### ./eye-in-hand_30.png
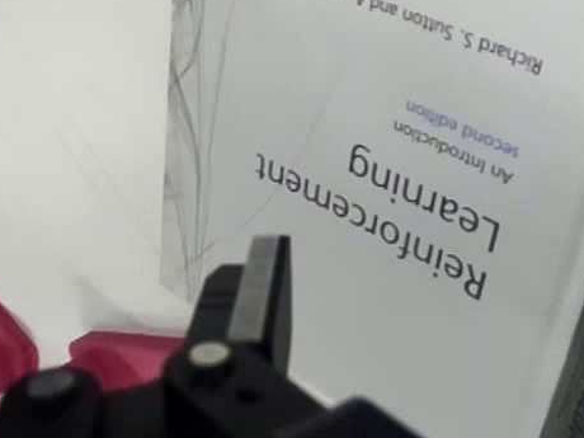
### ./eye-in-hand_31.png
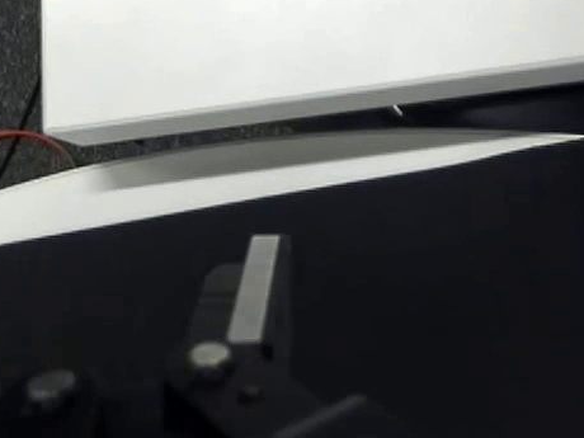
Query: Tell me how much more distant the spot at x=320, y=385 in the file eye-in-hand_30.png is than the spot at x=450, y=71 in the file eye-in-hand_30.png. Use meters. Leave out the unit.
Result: 0.094
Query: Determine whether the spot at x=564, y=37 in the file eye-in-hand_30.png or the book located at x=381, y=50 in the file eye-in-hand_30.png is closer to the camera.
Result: spot at x=564, y=37 in the file eye-in-hand_30.png
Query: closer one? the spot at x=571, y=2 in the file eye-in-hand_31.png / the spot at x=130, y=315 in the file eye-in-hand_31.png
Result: spot at x=571, y=2 in the file eye-in-hand_31.png
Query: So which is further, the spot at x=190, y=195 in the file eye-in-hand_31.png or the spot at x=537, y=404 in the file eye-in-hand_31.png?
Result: spot at x=190, y=195 in the file eye-in-hand_31.png
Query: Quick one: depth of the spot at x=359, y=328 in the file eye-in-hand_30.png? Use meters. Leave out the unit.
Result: 0.324
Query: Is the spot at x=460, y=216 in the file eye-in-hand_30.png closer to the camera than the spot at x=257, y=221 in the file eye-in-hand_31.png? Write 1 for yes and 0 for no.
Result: 1
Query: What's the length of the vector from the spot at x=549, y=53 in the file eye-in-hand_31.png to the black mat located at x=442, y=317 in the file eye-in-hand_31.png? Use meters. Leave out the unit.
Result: 0.095
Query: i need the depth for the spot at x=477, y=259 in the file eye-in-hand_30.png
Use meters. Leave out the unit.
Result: 0.276
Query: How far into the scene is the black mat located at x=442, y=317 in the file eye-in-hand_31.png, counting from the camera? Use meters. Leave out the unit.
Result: 0.295
